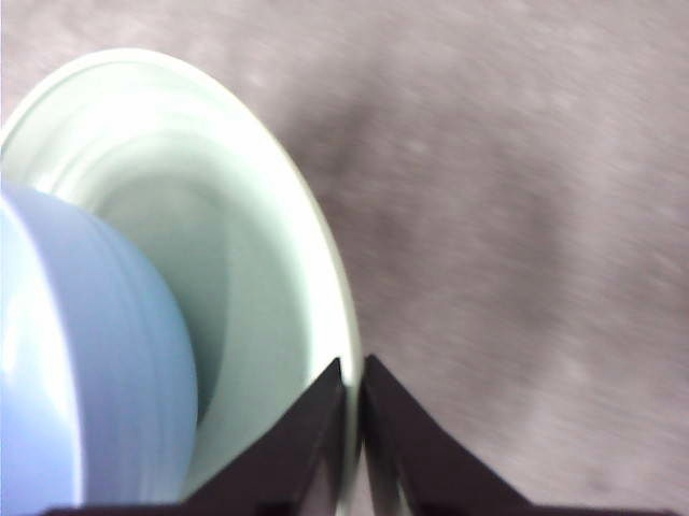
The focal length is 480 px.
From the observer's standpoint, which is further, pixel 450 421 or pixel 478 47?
pixel 478 47

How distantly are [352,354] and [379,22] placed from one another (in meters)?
0.242

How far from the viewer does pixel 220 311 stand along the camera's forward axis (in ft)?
0.497

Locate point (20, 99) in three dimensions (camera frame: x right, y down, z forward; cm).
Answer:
(-31.1, -14.7, 45.5)

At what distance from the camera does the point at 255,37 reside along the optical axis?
1.095 ft

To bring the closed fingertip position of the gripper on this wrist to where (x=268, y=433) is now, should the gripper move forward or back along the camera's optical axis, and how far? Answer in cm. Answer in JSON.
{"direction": "back", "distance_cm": 3.9}

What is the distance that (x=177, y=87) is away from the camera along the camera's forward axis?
14.4cm

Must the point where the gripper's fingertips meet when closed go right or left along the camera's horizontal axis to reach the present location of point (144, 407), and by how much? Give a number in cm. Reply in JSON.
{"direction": "left", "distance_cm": 5.5}

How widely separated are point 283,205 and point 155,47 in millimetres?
322

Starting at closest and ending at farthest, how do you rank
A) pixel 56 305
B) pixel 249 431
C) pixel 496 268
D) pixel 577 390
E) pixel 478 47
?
1. pixel 56 305
2. pixel 249 431
3. pixel 577 390
4. pixel 496 268
5. pixel 478 47

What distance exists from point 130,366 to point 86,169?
8.2cm

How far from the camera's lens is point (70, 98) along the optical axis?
15.9 cm

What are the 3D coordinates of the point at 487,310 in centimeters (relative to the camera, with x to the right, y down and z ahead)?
(6.0, 2.4, 21.7)

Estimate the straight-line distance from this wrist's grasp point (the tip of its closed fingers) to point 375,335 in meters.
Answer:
0.115

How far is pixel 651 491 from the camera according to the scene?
174 mm

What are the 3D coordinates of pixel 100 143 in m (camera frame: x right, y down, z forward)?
(-0.086, -0.039, 0.166)

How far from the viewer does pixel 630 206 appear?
0.203 meters

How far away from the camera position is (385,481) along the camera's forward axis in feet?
0.298

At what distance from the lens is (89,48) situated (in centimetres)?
42.4

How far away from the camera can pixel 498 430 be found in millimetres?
202

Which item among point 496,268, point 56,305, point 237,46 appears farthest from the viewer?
point 237,46

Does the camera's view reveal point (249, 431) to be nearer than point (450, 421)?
Yes

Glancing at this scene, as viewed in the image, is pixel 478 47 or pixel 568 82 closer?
pixel 568 82

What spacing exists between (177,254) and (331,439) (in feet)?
0.316

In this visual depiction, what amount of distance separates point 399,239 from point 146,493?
158 mm

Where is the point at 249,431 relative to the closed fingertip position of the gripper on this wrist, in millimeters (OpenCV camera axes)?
(-31, 21, 18)

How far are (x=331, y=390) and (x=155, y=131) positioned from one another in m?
0.105
